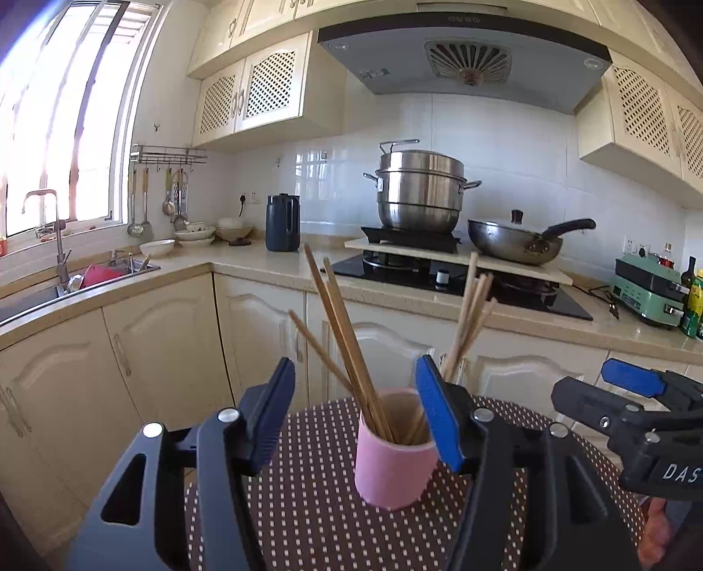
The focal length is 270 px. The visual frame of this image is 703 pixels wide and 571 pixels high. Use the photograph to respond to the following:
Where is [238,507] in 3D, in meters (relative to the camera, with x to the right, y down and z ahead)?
(-0.027, 0.050, 0.044)

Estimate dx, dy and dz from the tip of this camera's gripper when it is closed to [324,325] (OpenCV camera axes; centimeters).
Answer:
(-7.9, 5.1, 59.8)

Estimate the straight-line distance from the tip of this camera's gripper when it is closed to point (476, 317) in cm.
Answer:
14.4

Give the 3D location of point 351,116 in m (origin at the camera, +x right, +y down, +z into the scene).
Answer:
(-0.013, -0.836, 1.080)

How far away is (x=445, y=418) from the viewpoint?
8.4 centimetres

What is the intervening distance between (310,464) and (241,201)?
5.108ft

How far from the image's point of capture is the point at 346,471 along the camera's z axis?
0.872 feet

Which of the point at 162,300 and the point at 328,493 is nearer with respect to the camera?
the point at 328,493

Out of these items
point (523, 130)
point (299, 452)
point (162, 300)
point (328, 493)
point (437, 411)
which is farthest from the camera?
point (523, 130)

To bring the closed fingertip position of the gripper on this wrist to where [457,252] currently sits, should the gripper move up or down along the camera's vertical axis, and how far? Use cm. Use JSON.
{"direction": "up", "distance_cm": 15.2}

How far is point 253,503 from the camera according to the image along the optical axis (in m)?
0.206

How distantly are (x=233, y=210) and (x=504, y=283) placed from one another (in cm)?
152.3

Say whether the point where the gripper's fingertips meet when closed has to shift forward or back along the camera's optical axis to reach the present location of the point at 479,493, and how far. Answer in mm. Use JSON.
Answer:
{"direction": "back", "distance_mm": 83}

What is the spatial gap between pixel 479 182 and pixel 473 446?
84.8cm

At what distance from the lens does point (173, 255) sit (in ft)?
3.055

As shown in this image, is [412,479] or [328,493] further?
[328,493]

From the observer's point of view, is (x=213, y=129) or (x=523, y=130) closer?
(x=523, y=130)

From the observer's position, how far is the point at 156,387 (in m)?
0.682

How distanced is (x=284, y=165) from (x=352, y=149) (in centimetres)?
40.3

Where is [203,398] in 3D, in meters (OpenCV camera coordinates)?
(-0.593, 0.413, 0.888)

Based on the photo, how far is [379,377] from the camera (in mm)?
702

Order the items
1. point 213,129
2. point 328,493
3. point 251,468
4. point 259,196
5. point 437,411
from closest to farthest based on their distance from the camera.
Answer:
point 251,468 < point 437,411 < point 328,493 < point 213,129 < point 259,196

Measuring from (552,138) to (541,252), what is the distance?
2.104 ft

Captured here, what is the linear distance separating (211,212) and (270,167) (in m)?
0.434

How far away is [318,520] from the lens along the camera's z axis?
0.652 feet

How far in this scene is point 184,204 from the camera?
3.922ft

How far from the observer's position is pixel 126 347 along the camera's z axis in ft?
1.883
